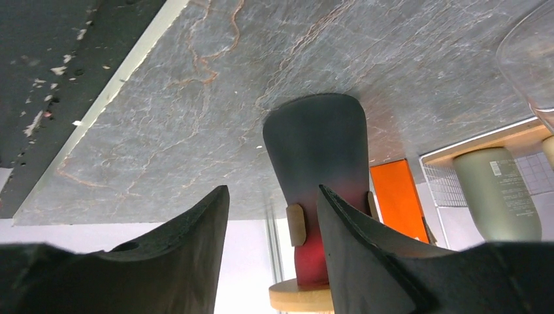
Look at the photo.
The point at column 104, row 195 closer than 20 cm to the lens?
No

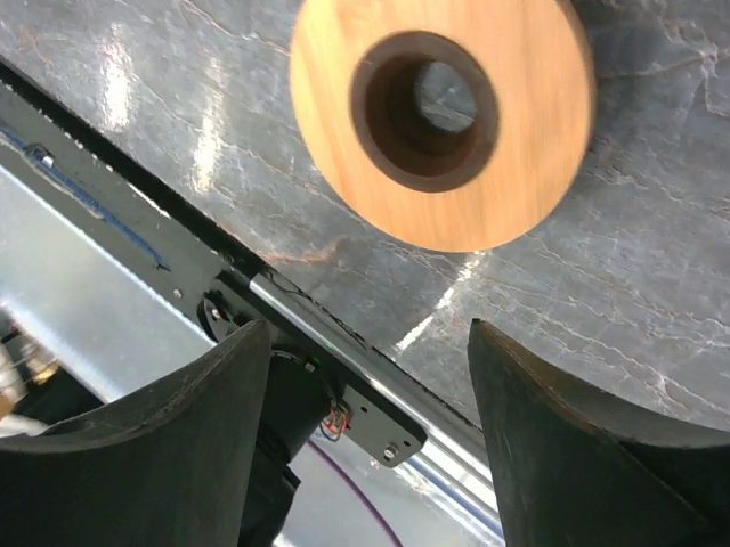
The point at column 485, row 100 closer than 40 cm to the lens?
Yes

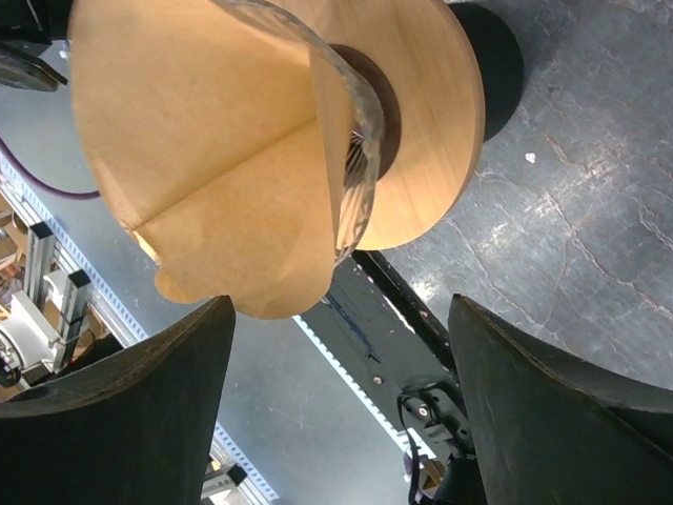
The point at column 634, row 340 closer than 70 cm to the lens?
Yes

